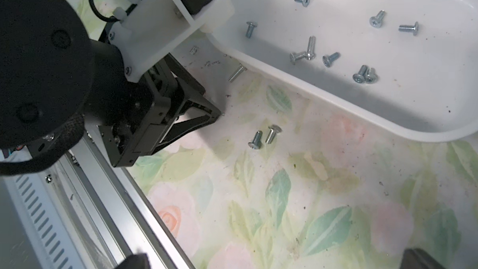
The longer screw seen at [358, 76]: how far in front of the fingers, along the direction the hand points? Answer in a sentence.
The along-axis distance from the fingertips to the longer screw seen at [358, 76] works out to 17.9 cm.
Where does the longer screw seen at [358, 76] sit laterally compared with the fingertips? Answer in a sentence.
The arm's lateral step to align the jaws with the longer screw seen at [358, 76] is 8.5 cm right.
